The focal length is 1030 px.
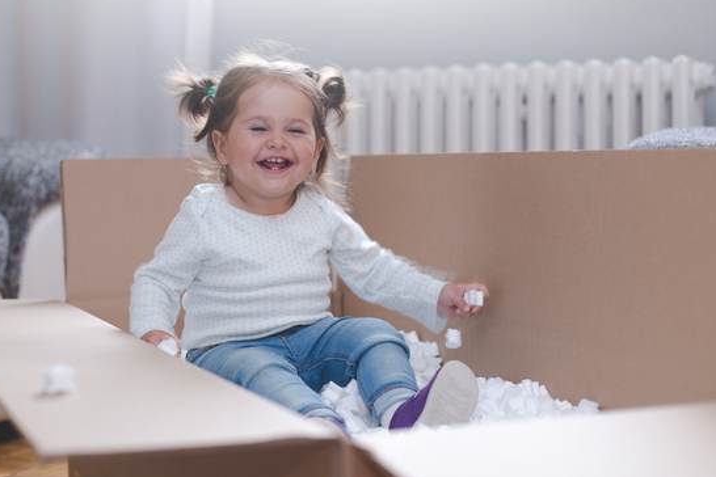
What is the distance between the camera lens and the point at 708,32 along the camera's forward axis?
1874mm

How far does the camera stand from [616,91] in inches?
71.3

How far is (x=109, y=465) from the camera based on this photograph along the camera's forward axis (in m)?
0.89

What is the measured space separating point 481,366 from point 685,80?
822 millimetres

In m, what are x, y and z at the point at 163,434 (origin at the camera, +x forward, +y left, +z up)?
(0.53, 0.10, -0.10)

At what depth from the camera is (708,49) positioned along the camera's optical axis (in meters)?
1.88

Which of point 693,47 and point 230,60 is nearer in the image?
point 230,60

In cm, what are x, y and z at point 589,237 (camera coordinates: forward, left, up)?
(102, -23, 0)

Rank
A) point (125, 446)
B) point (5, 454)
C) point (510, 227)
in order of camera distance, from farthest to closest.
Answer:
point (5, 454), point (510, 227), point (125, 446)

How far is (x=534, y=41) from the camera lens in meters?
1.95

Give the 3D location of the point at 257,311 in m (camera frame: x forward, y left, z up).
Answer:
(1.16, 0.11, -0.08)

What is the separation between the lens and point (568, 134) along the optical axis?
6.06ft

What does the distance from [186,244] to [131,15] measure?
1.13m

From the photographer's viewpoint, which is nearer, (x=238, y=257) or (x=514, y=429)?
(x=514, y=429)

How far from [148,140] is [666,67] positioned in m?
1.03

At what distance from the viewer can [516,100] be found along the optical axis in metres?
1.87

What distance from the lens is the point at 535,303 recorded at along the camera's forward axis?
1.10 metres

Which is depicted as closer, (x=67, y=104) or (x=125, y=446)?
(x=125, y=446)

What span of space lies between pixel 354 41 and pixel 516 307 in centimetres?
106

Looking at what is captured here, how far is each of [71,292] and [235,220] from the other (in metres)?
0.23

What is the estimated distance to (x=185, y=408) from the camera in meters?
0.58

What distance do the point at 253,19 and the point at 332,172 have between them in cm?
88

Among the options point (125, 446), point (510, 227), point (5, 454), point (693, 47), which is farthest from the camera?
point (693, 47)
